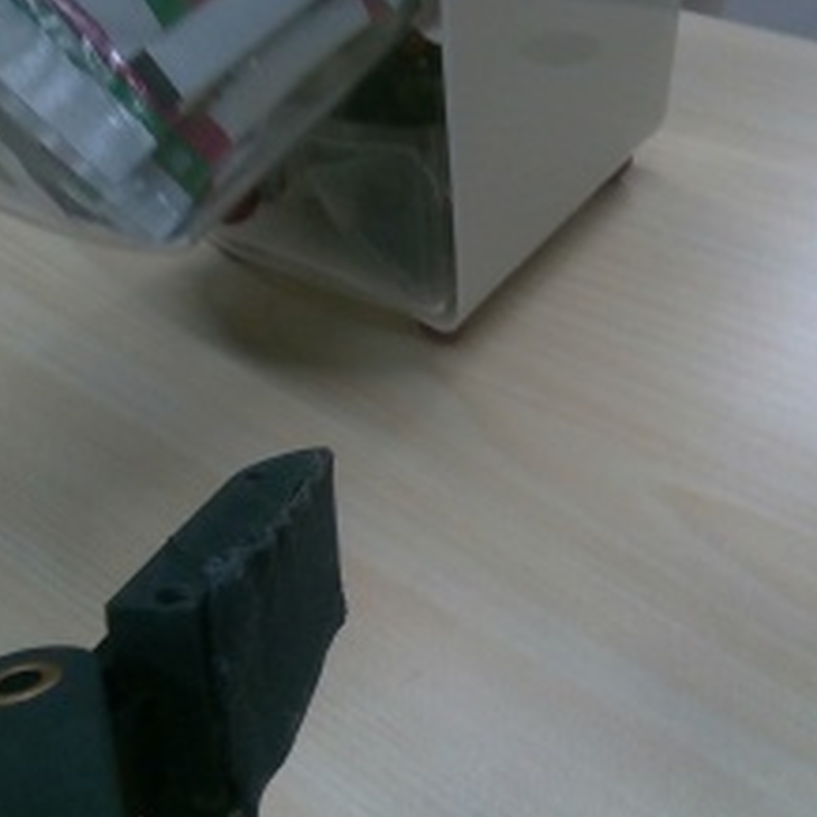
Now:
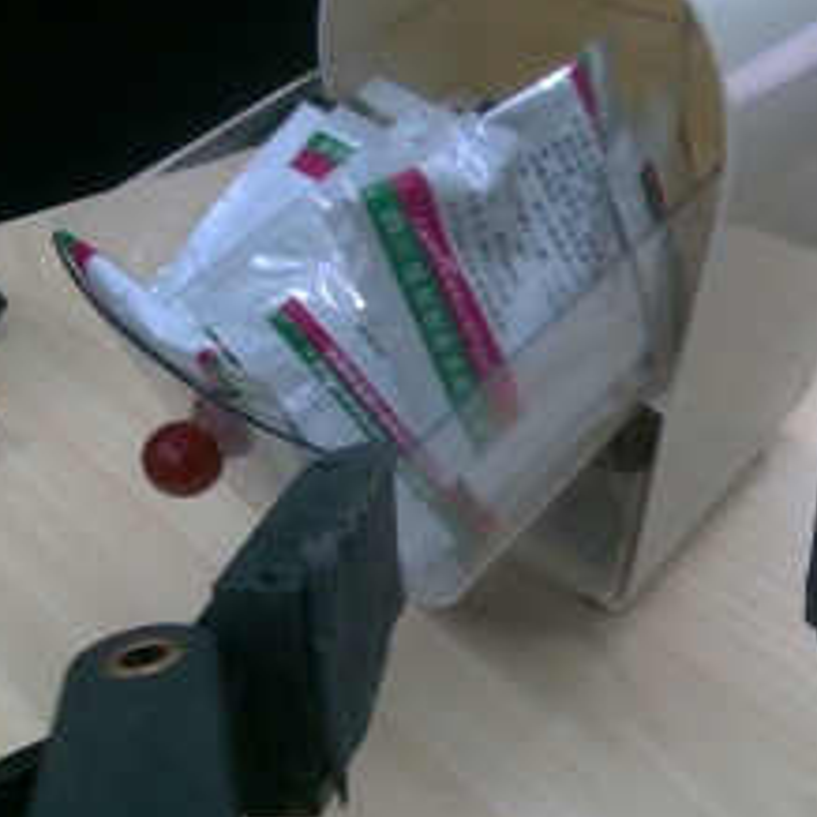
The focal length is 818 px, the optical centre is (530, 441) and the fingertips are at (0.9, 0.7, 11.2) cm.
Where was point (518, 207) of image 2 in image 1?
out of view
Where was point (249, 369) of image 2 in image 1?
out of view
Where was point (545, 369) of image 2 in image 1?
out of view
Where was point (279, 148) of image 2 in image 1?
out of view
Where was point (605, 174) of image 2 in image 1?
out of view
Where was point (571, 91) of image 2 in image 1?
out of view
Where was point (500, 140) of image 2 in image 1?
out of view
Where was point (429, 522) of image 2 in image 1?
[110, 112]
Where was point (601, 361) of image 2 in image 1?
out of view
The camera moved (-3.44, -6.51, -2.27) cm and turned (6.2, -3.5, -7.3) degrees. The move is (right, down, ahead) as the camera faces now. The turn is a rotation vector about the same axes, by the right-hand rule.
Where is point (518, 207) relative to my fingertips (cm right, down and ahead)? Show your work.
Match in image 1: out of view, so can't triangulate
Depth by eye ≈ 16.4 cm
Right of the camera = (x − centre x) × depth / focal length = (518 − 530) × 16.4 / 818 = -0.2 cm
Down from the camera = (y − centre y) × depth / focal length = (207 − 441) × 16.4 / 818 = -4.7 cm
From the fingertips = (right, down, depth) − fingertips = (-0.2, -4.7, 16.4) − (0.9, 0.7, 11.2) = (-1.1, -5.4, 5.2) cm
Between the fingers? no
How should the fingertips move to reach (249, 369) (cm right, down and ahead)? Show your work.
Match in image 1: out of view, so can't triangulate
Depth by eye ≈ 15.8 cm
Right of the camera = (x − centre x) × depth / focal length = (249 − 530) × 15.8 / 818 = -5.4 cm
Down from the camera = (y − centre y) × depth / focal length = (369 − 441) × 15.8 / 818 = -1.4 cm
From the fingertips = (right, down, depth) − fingertips = (-5.4, -1.4, 15.8) − (0.9, 0.7, 11.2) = (-6.3, -2.1, 4.6) cm
Between the fingers? no
